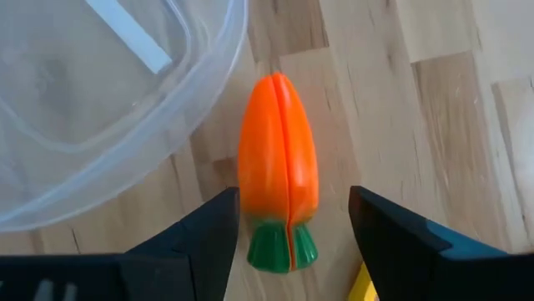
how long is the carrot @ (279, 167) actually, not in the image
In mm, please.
89 mm
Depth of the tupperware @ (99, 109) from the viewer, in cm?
14.6 cm
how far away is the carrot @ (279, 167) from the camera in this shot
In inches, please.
4.4 in
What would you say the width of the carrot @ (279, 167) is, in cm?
3.6 cm
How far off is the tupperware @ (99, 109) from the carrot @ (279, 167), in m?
0.107 m
